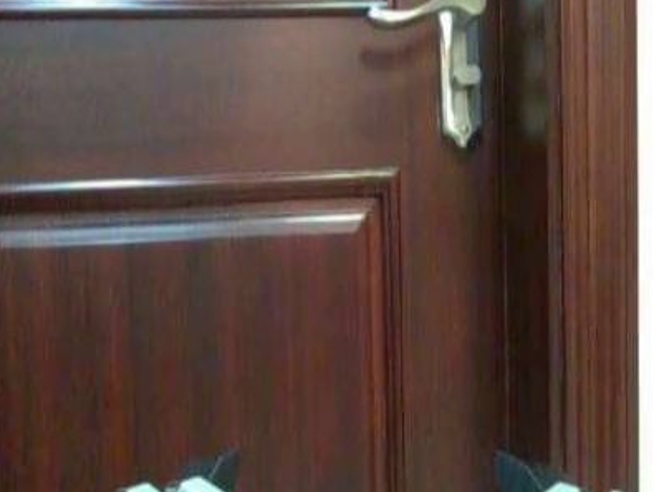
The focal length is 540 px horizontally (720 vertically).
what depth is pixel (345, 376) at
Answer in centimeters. Pixel (345, 376) sits about 54.7 centimetres away.
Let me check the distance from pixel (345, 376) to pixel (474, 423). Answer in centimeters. My estimate is 14.2 centimetres.
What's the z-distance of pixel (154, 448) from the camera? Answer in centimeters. It's roughly 53.3 centimetres from the lens.
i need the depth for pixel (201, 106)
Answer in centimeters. Somewhere near 53.3 centimetres.
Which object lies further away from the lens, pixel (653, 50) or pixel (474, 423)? Pixel (474, 423) is further.
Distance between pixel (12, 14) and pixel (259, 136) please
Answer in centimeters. Straight line: 24.1 centimetres.
